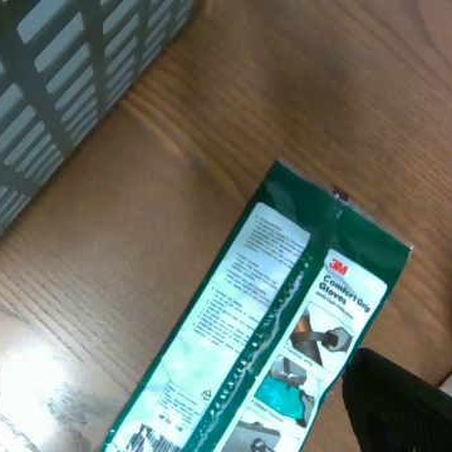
**Distance between end-effector fingertips and the packet at <295, 288>? Report lengths in centimeters. Round it. Digits only.**
26

